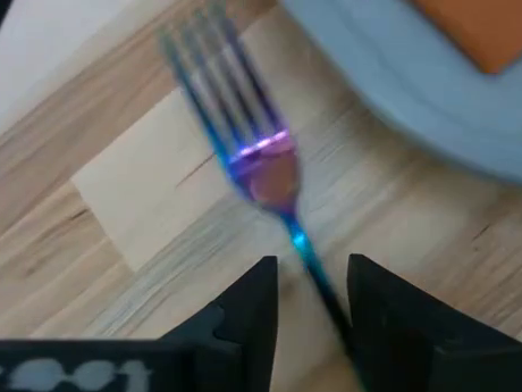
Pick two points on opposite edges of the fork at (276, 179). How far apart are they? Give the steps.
Actual span ~ 2.0 cm
Edges: (244, 196), (299, 168)
Apparent span = sqrt((299 - 244)**2 + (196 - 168)**2) = 62 px
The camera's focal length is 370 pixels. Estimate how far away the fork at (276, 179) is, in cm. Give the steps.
Distance from the camera = focal length * actual span / apparent span = 370 * 2.0 / 62 = 11.9 cm
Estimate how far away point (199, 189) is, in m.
0.125
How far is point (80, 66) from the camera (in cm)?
14.1
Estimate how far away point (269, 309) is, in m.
0.079
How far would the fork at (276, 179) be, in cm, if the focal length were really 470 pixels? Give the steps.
Distance from the camera = focal length * actual span / apparent span = 470 * 2.0 / 62 = 15.2 cm
